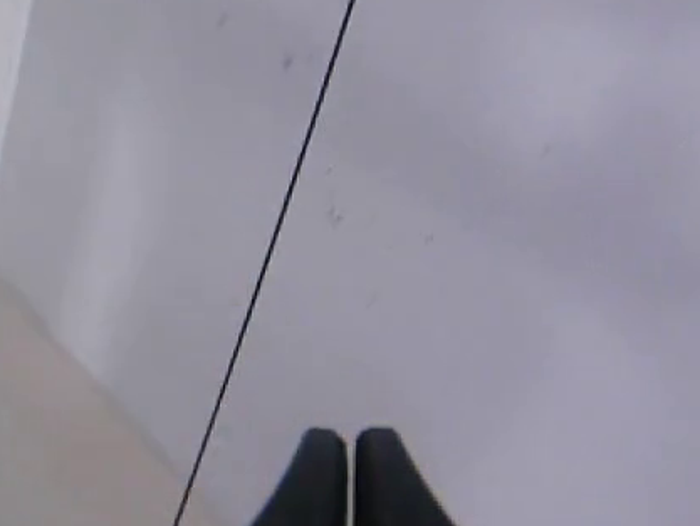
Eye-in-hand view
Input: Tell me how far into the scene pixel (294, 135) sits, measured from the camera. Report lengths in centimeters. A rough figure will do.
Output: 70 cm
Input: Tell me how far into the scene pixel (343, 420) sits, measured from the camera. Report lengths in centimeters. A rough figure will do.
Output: 69 cm
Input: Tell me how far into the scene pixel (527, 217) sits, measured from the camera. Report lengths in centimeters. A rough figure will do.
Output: 56 cm
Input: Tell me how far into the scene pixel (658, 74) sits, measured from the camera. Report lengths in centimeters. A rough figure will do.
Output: 49 cm
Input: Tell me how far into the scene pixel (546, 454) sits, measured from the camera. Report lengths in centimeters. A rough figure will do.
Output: 56 cm
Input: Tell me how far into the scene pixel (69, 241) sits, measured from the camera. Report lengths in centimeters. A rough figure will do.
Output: 96 cm
